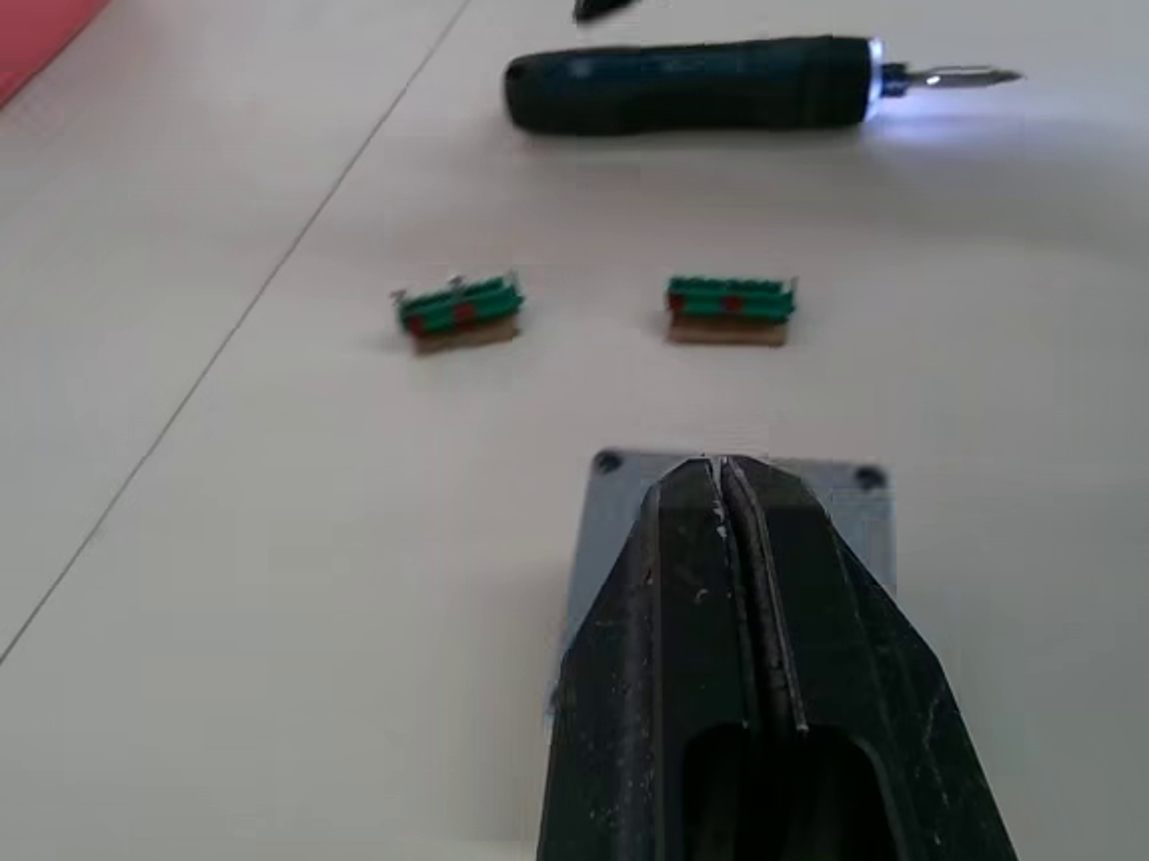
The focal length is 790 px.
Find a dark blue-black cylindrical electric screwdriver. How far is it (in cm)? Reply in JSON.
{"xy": [789, 83], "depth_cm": 35.0}
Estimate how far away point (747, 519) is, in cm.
7.5
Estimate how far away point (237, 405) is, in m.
0.30
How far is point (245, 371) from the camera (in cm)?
30.7
